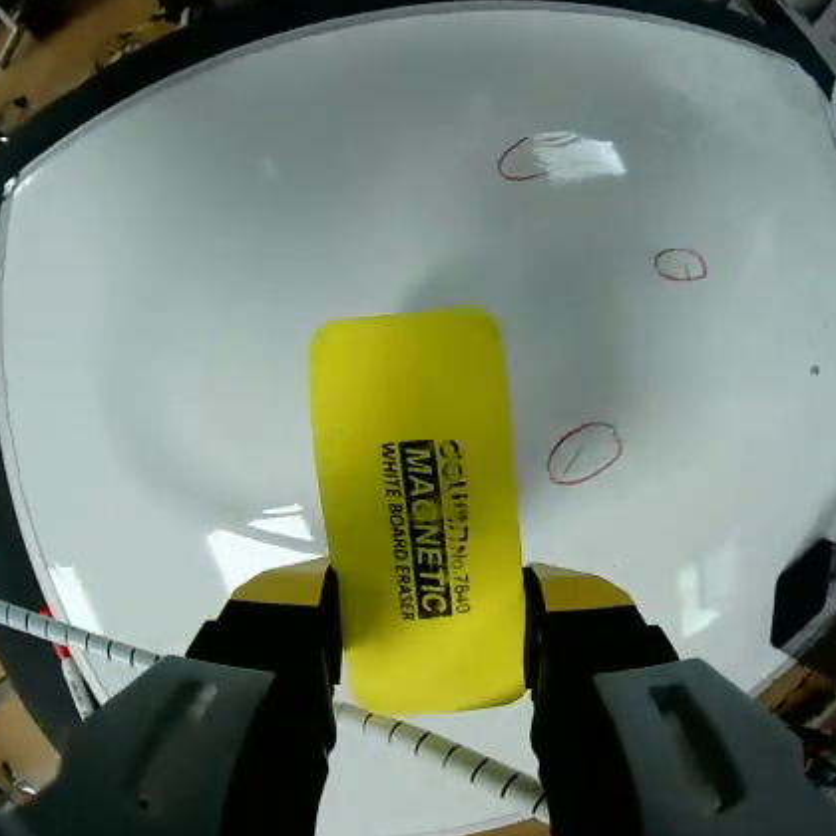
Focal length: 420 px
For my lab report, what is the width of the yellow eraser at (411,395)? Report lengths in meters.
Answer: Roughly 0.045 m.
